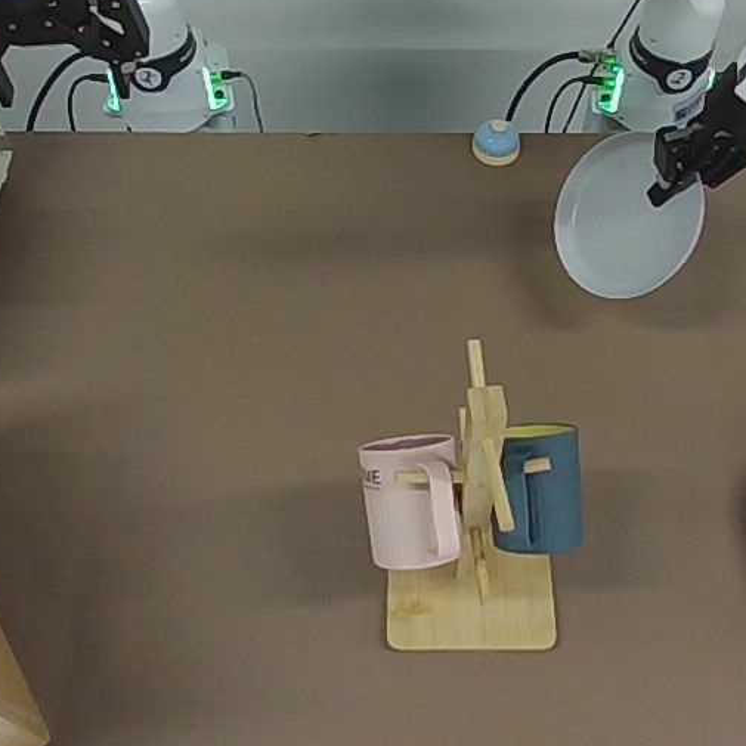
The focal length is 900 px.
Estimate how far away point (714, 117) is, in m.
0.876
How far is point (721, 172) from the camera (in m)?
0.958
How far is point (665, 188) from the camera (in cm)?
95.9
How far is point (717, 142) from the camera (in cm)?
90.4
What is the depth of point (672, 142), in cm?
89.3
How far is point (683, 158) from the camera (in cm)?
93.4
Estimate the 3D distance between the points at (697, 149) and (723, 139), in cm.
2.6
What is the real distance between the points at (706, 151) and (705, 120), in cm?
3.5
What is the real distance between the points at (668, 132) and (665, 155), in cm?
2.4
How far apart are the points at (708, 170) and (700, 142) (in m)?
0.053
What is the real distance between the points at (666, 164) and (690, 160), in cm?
3.3
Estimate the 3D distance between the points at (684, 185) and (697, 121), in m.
0.091
